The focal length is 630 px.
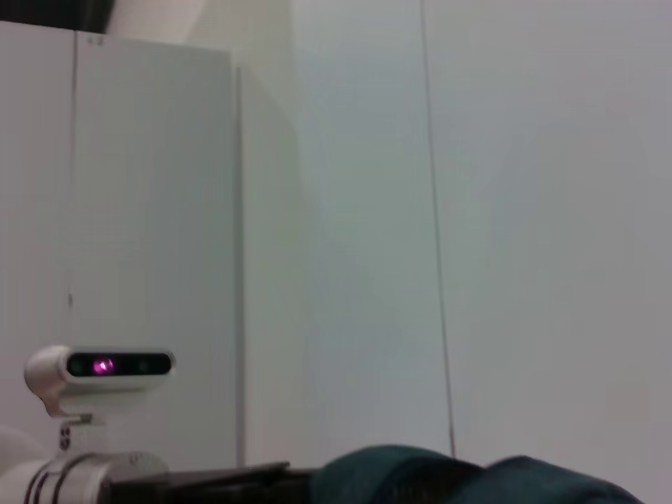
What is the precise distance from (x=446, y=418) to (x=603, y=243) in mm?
312

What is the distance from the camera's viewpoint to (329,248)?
1.071m

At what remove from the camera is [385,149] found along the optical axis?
0.911 m

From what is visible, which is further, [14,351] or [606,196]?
[14,351]

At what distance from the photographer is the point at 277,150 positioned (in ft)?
4.267

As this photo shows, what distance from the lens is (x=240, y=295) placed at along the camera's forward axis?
152.0 cm

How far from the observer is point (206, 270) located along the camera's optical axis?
1.512 m

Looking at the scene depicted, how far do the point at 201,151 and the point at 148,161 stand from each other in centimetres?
12.5

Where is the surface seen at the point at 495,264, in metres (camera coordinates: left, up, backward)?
(-0.170, -0.011, -0.715)

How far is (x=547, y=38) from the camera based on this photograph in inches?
25.45

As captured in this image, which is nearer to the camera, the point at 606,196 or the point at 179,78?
the point at 606,196

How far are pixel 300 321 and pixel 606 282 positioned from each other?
0.679m

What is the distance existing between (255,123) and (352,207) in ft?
1.731

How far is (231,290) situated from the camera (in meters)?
1.526

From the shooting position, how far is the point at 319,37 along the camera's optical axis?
3.625ft

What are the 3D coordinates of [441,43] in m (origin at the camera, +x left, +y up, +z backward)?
(-0.122, 0.263, -0.798)

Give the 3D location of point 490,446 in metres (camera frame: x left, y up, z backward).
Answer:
(-0.167, -0.218, -0.724)

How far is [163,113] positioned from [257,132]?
10.82 inches

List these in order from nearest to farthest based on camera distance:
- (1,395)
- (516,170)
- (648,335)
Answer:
(648,335), (516,170), (1,395)

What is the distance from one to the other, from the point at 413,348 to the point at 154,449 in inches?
32.50

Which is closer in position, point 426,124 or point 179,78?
point 426,124

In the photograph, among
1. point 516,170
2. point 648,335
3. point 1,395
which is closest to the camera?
point 648,335

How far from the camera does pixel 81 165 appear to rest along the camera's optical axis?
4.743 feet
